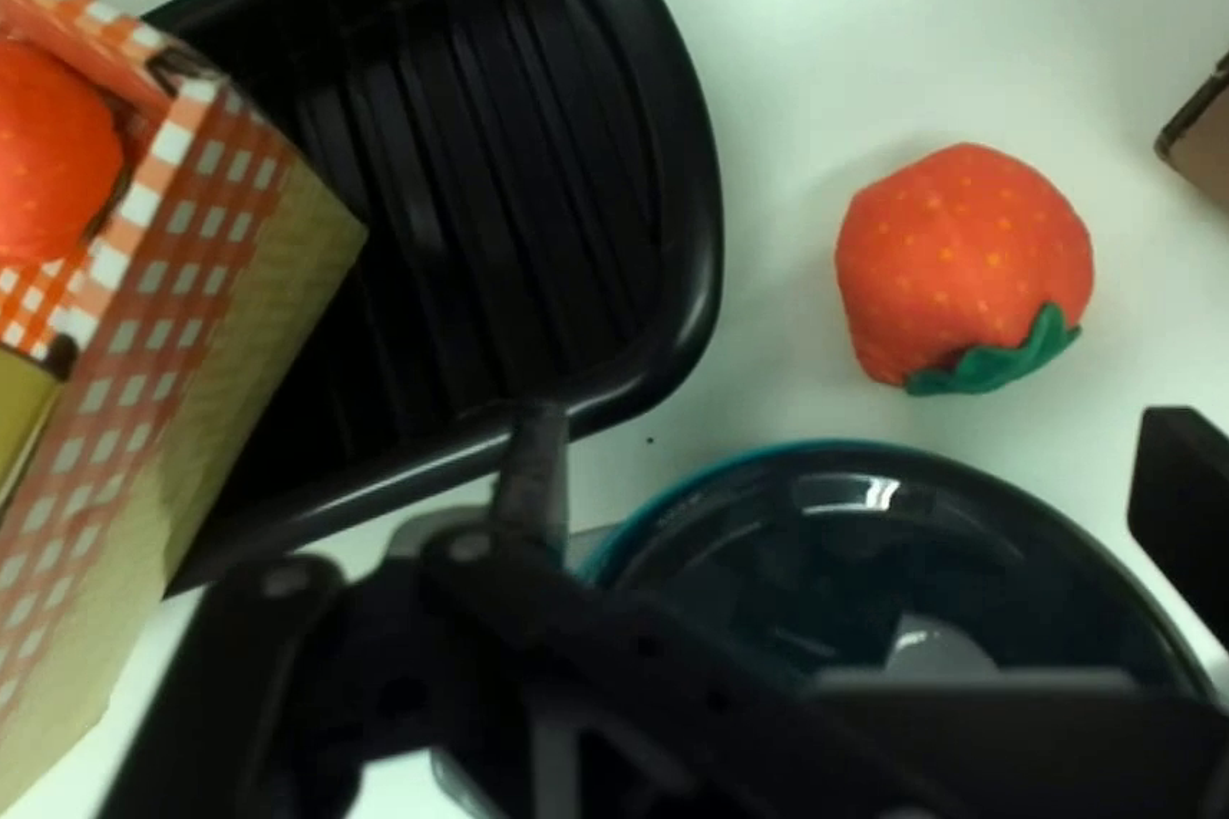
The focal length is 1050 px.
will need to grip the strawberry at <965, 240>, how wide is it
5.4 centimeters
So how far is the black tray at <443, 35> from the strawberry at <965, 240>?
16.1 centimeters
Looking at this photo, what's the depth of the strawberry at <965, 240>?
21.8 centimeters
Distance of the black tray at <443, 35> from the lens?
30.0 centimeters
